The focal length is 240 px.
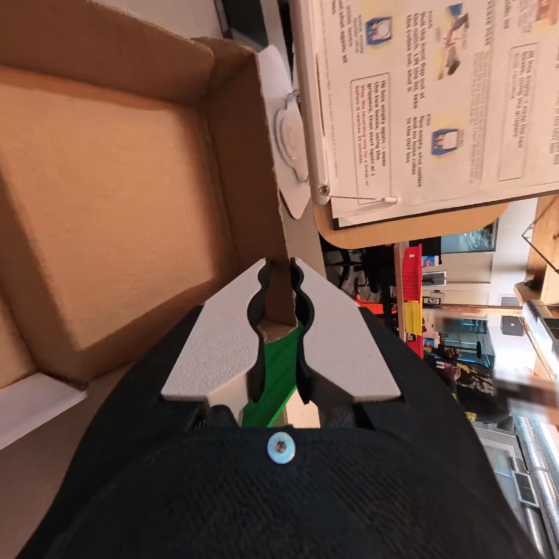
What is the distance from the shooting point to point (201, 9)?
25.7 cm

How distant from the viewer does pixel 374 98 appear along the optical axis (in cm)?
25.9

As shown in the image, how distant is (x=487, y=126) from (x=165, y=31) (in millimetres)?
326

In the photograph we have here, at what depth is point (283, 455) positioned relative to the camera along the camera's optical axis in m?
0.051

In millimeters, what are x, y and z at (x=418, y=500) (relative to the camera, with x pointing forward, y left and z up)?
(42, -25, -40)

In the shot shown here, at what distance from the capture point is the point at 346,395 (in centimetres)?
6.3

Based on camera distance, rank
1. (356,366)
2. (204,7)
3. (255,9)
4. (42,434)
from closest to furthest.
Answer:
(356,366) < (42,434) < (204,7) < (255,9)

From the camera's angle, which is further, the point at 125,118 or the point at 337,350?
the point at 125,118

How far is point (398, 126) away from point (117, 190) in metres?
0.286

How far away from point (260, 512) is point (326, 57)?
344 millimetres

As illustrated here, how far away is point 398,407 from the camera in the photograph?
0.198 feet

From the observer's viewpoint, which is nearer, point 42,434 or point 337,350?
point 337,350

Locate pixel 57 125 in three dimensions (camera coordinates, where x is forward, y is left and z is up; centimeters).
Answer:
(11.0, 10.1, 7.0)

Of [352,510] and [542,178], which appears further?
[542,178]

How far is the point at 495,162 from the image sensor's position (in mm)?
274

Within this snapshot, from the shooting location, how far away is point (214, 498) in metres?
0.043

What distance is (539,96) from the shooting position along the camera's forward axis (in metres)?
0.256

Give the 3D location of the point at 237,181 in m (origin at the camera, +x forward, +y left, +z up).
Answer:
(0.157, 0.027, 0.064)

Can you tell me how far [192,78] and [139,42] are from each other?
31mm

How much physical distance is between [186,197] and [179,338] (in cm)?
10.5

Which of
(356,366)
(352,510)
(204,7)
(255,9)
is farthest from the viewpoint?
(255,9)

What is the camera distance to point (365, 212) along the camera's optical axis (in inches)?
11.54

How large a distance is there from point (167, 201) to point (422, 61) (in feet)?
0.976
